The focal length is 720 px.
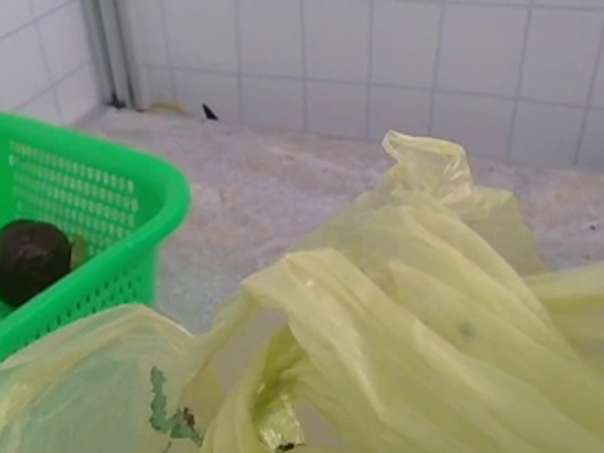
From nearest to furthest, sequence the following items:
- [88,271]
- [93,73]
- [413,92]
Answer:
[88,271] < [413,92] < [93,73]

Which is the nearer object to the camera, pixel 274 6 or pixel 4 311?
pixel 4 311

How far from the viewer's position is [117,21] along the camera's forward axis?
79.0 cm

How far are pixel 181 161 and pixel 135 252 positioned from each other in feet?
0.940

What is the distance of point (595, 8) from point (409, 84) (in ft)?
0.591

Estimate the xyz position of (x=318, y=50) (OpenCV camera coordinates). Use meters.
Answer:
(0.016, -0.180, 0.742)

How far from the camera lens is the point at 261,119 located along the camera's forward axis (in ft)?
2.659

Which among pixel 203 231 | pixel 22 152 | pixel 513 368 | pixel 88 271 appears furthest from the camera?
pixel 203 231

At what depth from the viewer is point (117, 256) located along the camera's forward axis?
14.92 inches

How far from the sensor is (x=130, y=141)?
27.86 inches

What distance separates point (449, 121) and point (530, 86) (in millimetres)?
84

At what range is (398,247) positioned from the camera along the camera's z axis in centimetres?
10.0

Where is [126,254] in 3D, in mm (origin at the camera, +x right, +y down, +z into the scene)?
(-95, 15, 385)

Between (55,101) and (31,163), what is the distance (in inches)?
10.22

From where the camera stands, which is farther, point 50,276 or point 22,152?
point 22,152

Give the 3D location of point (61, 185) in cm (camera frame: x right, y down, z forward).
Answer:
(-17.5, -3.0, 51.2)

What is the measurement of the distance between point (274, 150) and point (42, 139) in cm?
23.2

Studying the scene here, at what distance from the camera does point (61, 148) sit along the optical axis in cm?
50.0

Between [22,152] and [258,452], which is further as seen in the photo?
[22,152]

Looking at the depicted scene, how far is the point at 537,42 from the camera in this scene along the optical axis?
0.661 m

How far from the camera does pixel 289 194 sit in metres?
0.611

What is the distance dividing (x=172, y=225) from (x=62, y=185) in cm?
14.2

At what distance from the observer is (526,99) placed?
0.692 metres
